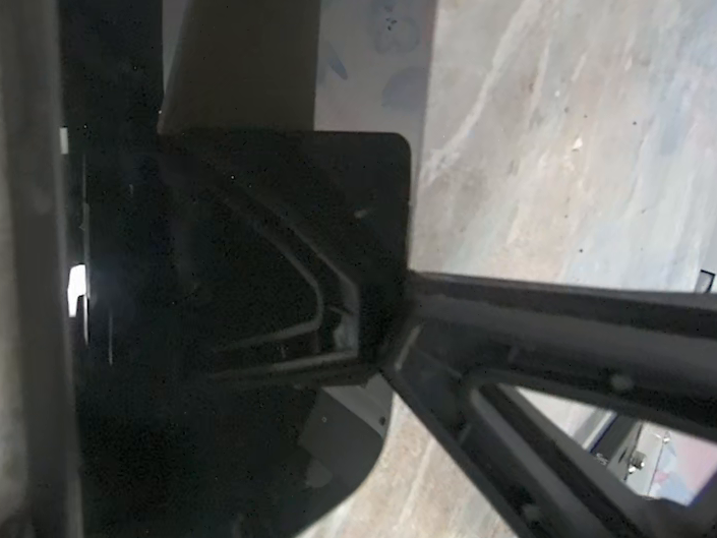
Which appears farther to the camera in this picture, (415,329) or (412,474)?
(412,474)

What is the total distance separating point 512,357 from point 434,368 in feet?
0.04

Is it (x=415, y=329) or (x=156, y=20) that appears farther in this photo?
(x=415, y=329)

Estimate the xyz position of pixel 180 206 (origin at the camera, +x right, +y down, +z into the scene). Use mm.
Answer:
(-25, -8, 94)

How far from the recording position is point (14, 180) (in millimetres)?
71

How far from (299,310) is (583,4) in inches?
5.79

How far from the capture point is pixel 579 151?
263 millimetres

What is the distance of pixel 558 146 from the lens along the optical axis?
0.798 feet

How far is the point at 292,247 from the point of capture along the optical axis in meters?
0.11

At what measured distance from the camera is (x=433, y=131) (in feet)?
0.53

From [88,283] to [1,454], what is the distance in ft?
0.08

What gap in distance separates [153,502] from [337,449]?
1.72 inches

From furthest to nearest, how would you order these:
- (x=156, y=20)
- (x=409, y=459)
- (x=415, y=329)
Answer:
(x=409, y=459)
(x=415, y=329)
(x=156, y=20)

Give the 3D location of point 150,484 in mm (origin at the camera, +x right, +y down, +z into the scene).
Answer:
(-32, 31, 105)

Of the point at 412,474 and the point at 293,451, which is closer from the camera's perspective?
the point at 293,451

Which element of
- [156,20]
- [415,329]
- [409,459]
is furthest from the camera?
[409,459]

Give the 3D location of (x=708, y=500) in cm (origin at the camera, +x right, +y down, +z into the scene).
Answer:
(5.1, 3.2, 13.6)

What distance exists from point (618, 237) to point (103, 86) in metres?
0.32

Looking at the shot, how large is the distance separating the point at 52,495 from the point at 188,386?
2.5 centimetres

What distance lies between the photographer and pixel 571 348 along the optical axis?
4.67 inches

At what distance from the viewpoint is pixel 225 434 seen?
4.54 inches

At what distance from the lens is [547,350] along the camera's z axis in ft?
0.39

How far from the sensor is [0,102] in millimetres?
66
